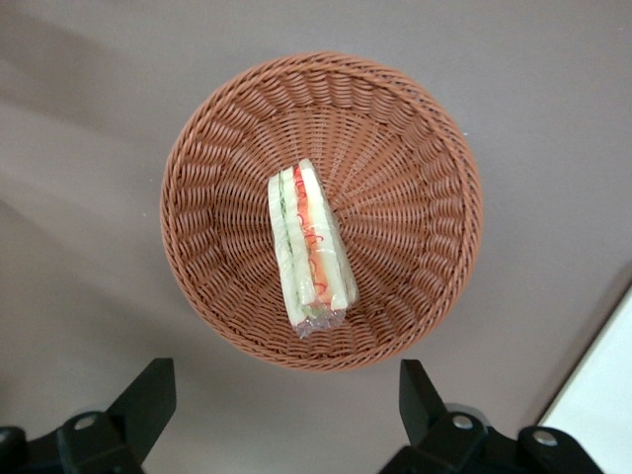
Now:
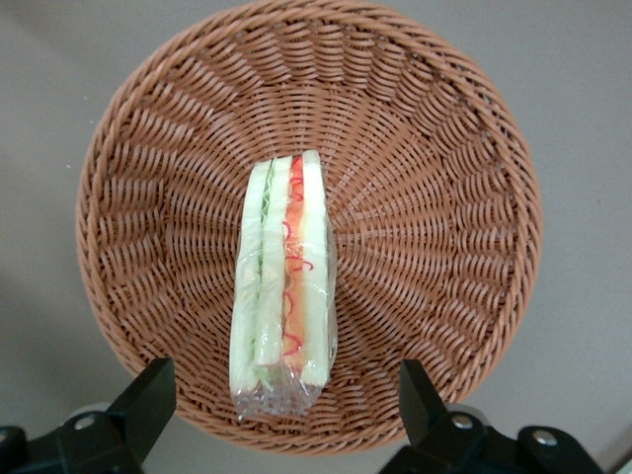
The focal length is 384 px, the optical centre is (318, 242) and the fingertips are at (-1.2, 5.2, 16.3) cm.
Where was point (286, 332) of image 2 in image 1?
[315, 282]
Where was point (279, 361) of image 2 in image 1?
[315, 300]
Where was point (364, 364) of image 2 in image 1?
[385, 298]
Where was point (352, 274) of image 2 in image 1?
[357, 236]
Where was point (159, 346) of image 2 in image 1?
[239, 318]
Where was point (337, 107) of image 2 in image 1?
[314, 122]
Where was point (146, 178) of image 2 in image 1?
[199, 208]
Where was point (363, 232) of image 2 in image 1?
[356, 205]
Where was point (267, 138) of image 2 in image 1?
[272, 158]
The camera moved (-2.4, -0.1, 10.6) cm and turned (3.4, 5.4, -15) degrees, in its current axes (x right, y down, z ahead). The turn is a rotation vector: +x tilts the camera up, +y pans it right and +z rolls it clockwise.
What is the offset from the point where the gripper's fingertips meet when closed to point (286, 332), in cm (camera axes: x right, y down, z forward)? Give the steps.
Same point in image 1: (315, 282)
Lens distortion: small
Without the rotation = (315, 282) rotated by (-3.4, -5.4, 15) degrees = (265, 298)
Shift in y = 298 - 332 = -34 px
Pixels from centre = 298 - 242 = 56 px
Depth = (focal length * move down - pixels from centre * move ahead) / shift = (384 * (-0.1) - 56 * 10.6) / (-34) = (-38.4 - 593.6) / (-34) = -632 / (-34) = 18.6 cm
Right of the camera = (x - centre x) * depth / focal length = (286 - 318) * 18.6 / 384 = -1.6 cm
Down from the camera = (y - centre y) * depth / focal length = (332 - 242) * 18.6 / 384 = 4.4 cm
Offset = (right, down, depth) - fingertips = (-1.6, 4.4, 18.6) - (-1.2, 5.2, 16.3) = (-0.4, -0.8, 2.3) cm
Between the fingers? no
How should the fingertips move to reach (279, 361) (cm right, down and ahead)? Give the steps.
Same point in image 1: (315, 300)
Lens distortion: small
Without the rotation = (315, 300) rotated by (-3.4, -5.4, 15) degrees = (261, 316)
Shift in y = 316 - 361 = -45 px
Pixels from centre = 316 - 242 = 74 px
Depth = (focal length * move down - pixels from centre * move ahead) / shift = (384 * (-0.1) - 74 * 10.6) / (-45) = (-38.4 - 784.4) / (-45) = -822.8 / (-45) = 18.3 cm
Right of the camera = (x - centre x) * depth / focal length = (279 - 318) * 18.3 / 384 = -1.9 cm
Down from the camera = (y - centre y) * depth / focal length = (361 - 242) * 18.3 / 384 = 5.7 cm
Offset = (right, down, depth) - fingertips = (-1.9, 5.7, 18.3) - (-1.2, 5.2, 16.3) = (-0.7, 0.5, 2.0) cm
Between the fingers? no
